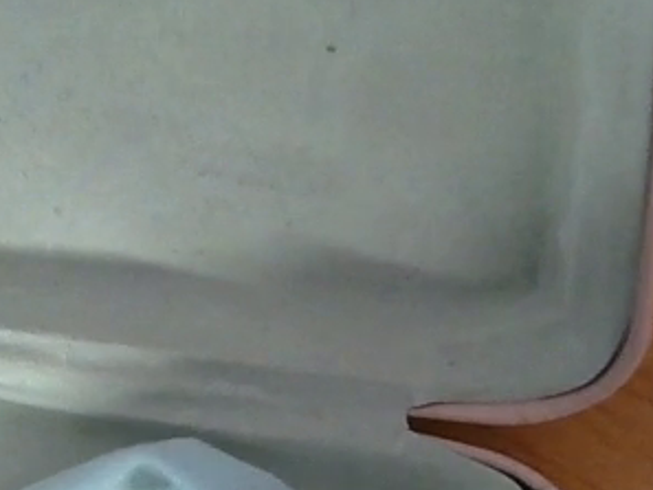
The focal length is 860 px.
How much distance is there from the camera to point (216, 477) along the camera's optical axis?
9.1 centimetres

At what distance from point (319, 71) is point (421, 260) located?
0.076 feet

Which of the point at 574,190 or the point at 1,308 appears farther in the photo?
the point at 1,308

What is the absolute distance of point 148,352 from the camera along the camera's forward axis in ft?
0.334

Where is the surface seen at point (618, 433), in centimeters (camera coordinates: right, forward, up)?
(3.3, 10.0, -2.1)

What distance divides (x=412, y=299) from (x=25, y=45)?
0.168 ft

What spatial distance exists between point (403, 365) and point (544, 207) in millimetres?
22

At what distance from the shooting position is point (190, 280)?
4.14 inches

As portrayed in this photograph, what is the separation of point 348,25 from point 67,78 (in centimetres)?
3.4

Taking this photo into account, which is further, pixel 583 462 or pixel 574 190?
pixel 583 462

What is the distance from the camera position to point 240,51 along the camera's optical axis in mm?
86

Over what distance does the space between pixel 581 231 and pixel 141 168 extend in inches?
1.91

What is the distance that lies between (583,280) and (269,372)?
0.113 ft

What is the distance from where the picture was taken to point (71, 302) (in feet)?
0.355

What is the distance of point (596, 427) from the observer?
10.0 centimetres

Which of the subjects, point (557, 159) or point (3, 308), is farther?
point (3, 308)

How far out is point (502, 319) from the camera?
0.090 meters

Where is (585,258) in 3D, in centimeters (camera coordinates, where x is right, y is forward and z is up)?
(2.4, 8.3, -0.1)

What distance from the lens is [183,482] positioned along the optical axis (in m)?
0.091

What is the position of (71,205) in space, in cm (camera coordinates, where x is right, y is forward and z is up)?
(-3.2, 10.6, 0.5)

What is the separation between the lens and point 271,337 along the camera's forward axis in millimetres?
98
